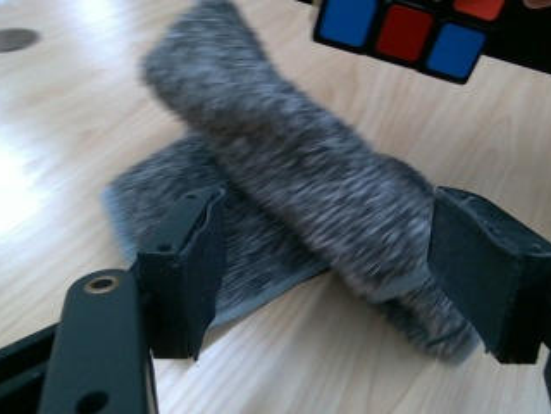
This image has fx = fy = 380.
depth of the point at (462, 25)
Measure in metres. Looking through the camera, the point at (462, 25) is about 0.114 metres away.
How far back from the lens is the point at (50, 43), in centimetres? The camera is separated from the point at (50, 43) by 32.8 centimetres.
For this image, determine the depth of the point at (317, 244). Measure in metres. In camera coordinates, the point at (317, 244) has a depth of 0.161 metres.
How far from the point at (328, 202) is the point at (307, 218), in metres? A string stretched from the point at (307, 218) to the point at (328, 202) would measure 0.011 metres.
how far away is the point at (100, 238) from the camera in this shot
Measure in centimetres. Measured from the camera, the point at (100, 238) is 18.7 centimetres away.
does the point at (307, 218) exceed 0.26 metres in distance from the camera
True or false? False
